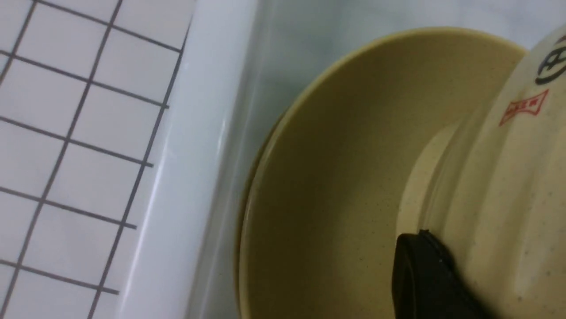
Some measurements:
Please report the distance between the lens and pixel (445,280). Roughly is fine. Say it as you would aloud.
four inches
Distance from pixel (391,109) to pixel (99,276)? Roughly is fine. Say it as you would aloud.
eight inches
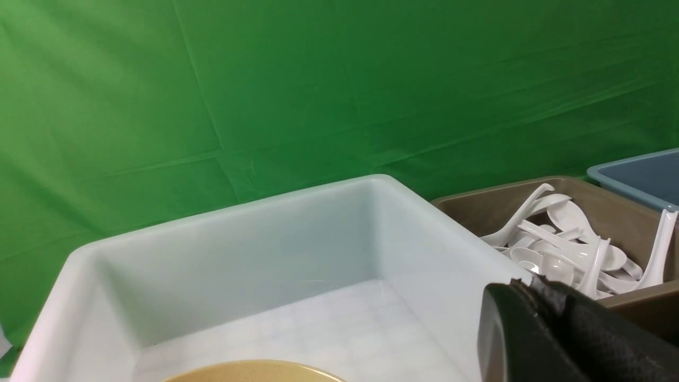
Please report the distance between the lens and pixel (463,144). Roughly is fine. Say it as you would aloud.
twenty-seven inches
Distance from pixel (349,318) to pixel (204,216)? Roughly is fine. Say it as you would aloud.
nine inches
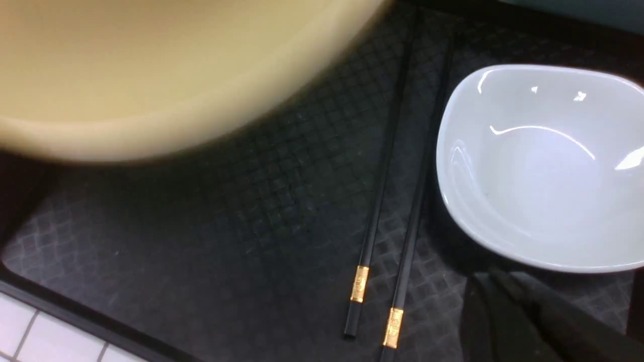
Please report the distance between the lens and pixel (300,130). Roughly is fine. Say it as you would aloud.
twelve inches
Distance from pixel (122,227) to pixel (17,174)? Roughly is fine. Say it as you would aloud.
three inches
